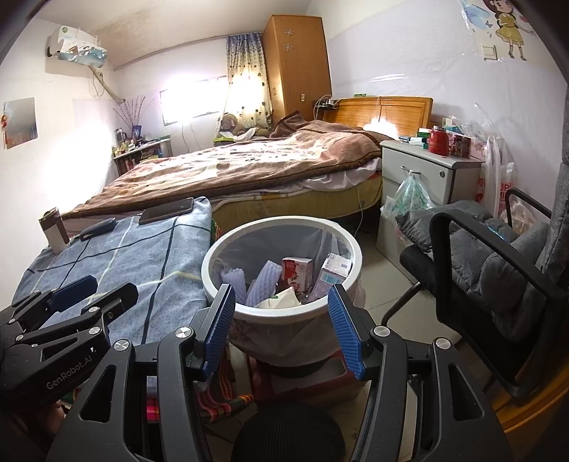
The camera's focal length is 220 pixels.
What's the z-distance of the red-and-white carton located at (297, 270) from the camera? Roughly 1.3ft from the viewpoint.
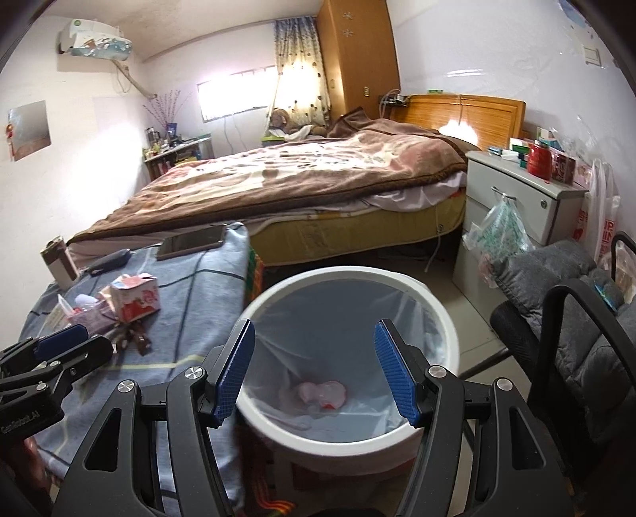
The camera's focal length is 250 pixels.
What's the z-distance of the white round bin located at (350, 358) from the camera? Roughly 1.1ft from the viewpoint.
